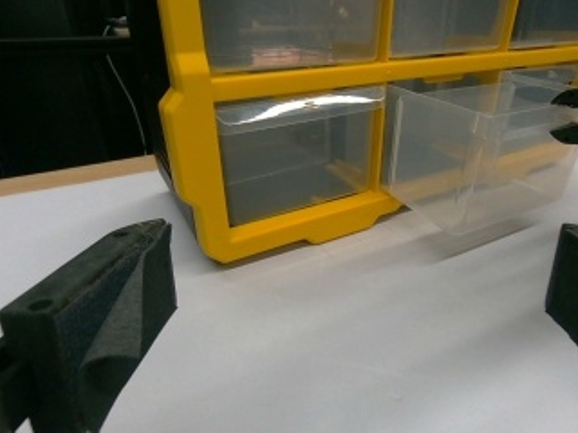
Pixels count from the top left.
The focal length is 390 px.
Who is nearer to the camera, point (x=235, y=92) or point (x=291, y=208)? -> Point (x=235, y=92)
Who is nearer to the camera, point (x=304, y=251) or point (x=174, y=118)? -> Point (x=174, y=118)
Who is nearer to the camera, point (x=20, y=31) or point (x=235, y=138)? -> Point (x=235, y=138)
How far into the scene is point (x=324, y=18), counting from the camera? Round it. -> 9 inches
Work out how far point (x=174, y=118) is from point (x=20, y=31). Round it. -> 55 inches
